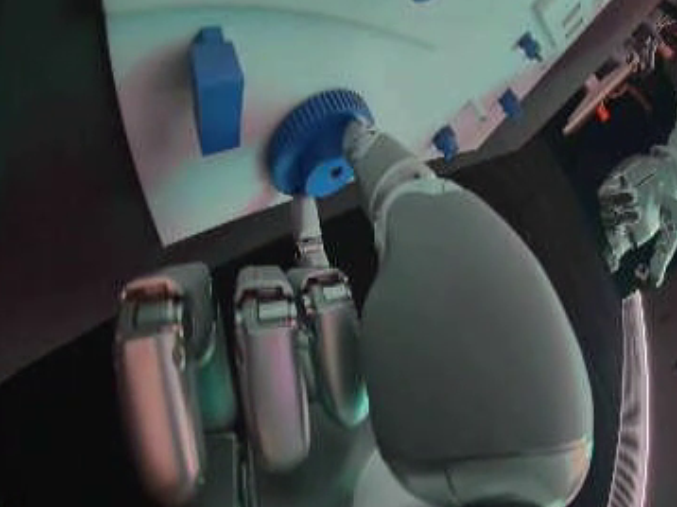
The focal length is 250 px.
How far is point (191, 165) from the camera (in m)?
0.092
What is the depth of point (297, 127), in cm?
10.5
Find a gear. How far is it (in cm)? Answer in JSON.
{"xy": [318, 142], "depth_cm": 11.7}
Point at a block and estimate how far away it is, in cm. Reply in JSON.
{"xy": [214, 86], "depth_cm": 4.9}
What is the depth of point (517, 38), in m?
0.160
